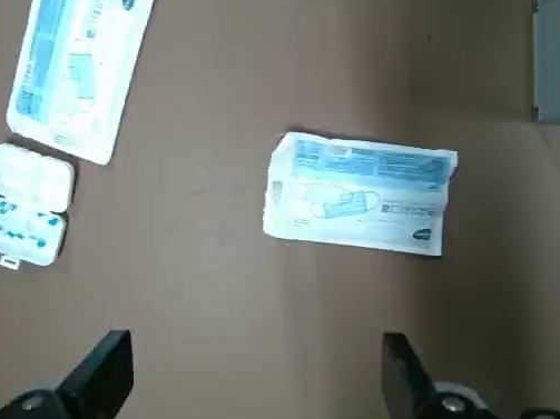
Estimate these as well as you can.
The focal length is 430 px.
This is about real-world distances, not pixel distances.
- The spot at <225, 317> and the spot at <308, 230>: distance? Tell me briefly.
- Just about 7.1 inches.
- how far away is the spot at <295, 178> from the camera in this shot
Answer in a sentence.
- I'd estimate 22.5 inches.
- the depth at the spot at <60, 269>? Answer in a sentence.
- It's 24.8 inches away.
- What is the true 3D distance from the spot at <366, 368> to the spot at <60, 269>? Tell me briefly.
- Around 18.6 inches, point to point.
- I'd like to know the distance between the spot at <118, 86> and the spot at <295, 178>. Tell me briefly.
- Estimated: 10.3 inches.
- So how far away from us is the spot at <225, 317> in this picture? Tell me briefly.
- Maybe 25.0 inches.
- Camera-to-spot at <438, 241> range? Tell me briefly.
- Close to 23.2 inches.
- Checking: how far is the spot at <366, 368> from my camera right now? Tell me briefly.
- 25.3 inches, roughly.
